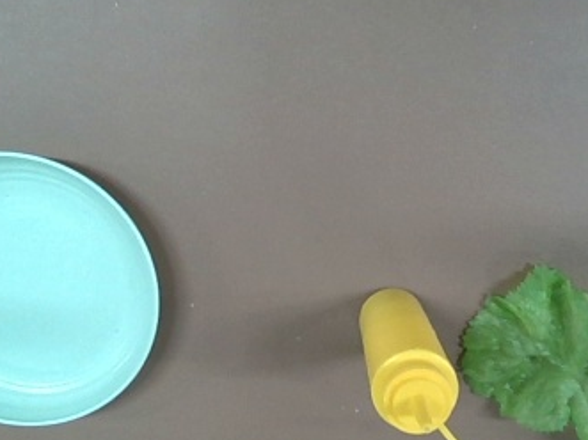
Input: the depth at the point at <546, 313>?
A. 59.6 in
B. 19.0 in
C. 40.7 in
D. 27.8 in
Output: B
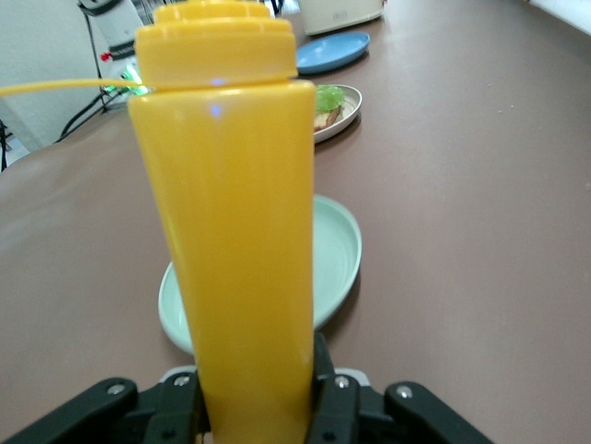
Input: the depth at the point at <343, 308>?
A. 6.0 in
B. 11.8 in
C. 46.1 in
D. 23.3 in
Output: B
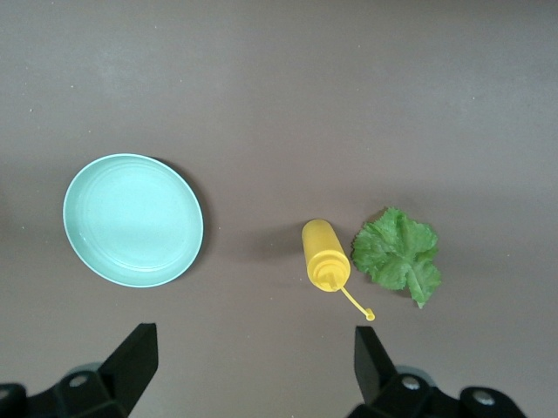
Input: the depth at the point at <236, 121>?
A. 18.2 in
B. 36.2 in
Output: A
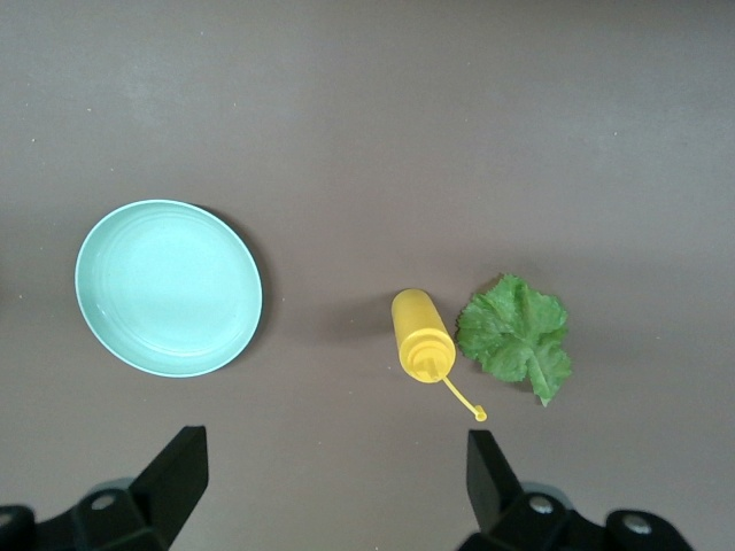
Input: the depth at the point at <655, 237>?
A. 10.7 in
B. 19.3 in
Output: B
